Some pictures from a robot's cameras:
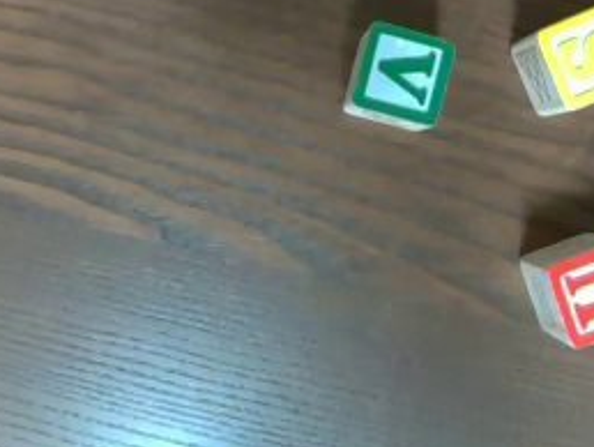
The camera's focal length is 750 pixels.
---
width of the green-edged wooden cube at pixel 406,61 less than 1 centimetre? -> No
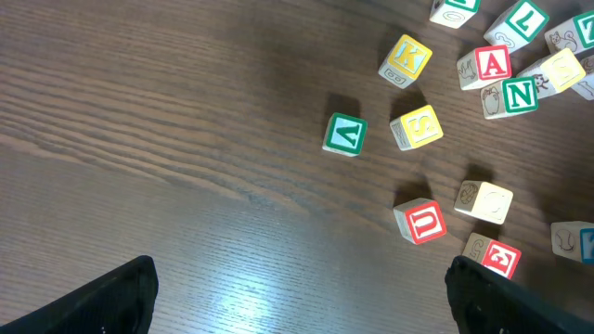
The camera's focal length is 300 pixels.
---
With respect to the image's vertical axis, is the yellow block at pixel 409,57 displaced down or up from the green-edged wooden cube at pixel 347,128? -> Up
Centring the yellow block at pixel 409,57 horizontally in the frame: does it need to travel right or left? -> Left
